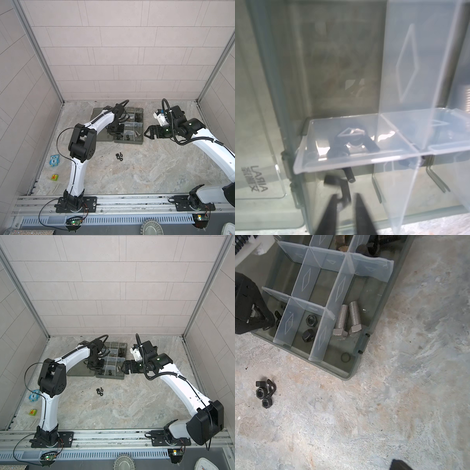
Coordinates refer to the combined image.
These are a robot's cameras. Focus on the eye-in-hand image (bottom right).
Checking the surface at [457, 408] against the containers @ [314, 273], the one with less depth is the surface at [457, 408].
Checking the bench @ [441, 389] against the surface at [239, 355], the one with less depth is the bench @ [441, 389].
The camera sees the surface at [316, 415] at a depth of 30 centimetres.
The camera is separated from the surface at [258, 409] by 32 centimetres.
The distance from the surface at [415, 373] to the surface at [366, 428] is 10 centimetres.
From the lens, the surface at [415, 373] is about 28 centimetres away.
